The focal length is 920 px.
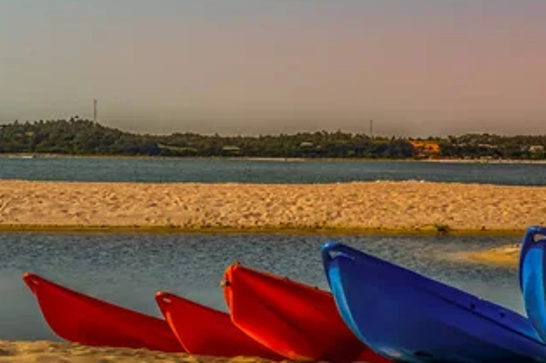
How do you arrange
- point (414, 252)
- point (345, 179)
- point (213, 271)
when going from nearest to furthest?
point (213, 271) → point (414, 252) → point (345, 179)

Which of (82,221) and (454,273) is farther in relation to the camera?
(82,221)

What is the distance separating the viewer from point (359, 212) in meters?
25.0

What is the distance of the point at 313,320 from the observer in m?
8.26

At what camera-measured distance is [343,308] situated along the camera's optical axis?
24.9 ft

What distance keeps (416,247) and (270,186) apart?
1200 cm

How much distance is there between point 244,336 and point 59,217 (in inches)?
629

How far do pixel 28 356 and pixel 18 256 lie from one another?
426 inches

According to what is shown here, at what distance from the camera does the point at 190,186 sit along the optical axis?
99.0 feet

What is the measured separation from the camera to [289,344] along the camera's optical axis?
26.7 feet

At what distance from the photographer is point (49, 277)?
15.2 meters

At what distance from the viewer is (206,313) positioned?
27.0ft

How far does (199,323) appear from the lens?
816 centimetres

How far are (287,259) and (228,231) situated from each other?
15.9 feet

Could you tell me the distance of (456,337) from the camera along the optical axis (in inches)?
302

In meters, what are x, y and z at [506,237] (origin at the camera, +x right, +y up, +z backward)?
(5.62, -1.33, -22.37)

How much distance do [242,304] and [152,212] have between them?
1616 centimetres

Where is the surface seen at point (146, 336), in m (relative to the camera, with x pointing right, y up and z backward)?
(-1.16, -1.42, -8.61)

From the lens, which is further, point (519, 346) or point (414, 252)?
point (414, 252)

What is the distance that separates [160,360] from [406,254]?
1177cm

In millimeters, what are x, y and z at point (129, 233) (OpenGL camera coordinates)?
(-3397, -1231, -21948)

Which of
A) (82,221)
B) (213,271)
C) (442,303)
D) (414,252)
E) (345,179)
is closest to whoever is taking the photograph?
(442,303)
